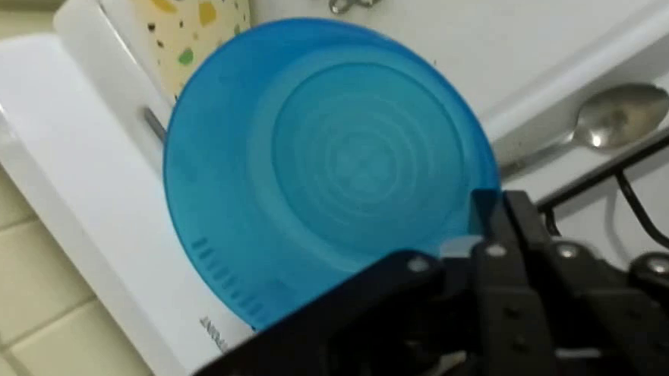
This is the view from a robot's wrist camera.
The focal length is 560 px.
1. Does the gap between the lens and pixel (32, 323) exceed 180mm?
yes
2. depth from camera for pixel (400, 232)
(Unit: mm)
Pixel (400, 232) sits about 202mm away.
3. Between pixel (559, 94) and pixel (267, 171), what's closest to the camera?
Pixel (267, 171) sits closer.
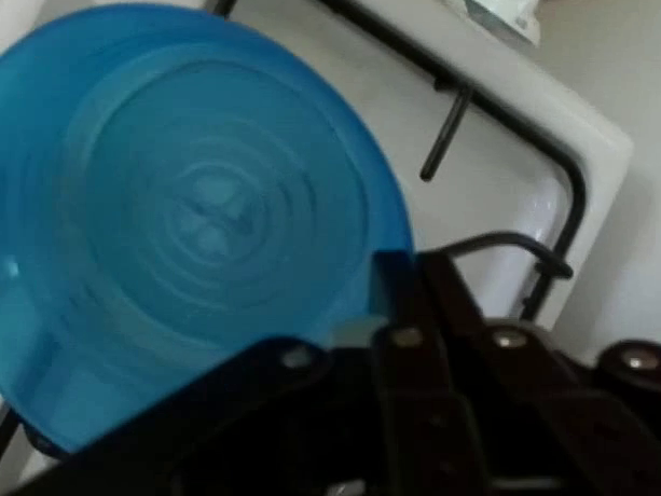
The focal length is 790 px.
4. Does the gap between the lens and pixel (614, 150) exceed 1000mm?
no
5. depth from camera for pixel (415, 50)
(Unit: mm)
Pixel (415, 50) sits about 383mm away.
6. Between pixel (462, 154) and pixel (255, 10), what's closest to the camera?
Pixel (255, 10) sits closer.
